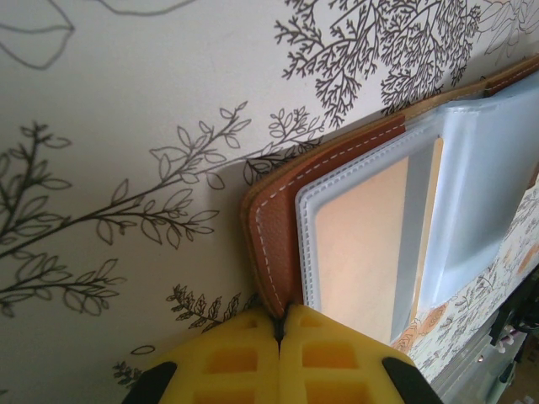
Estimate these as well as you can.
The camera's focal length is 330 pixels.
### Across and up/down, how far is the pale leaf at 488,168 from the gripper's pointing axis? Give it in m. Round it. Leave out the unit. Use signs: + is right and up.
(0.08, 0.03)

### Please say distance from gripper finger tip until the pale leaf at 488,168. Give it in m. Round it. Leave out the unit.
0.10

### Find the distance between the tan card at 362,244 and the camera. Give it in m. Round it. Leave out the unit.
0.09

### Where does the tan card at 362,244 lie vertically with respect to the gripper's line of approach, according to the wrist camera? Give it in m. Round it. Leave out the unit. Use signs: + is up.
0.02

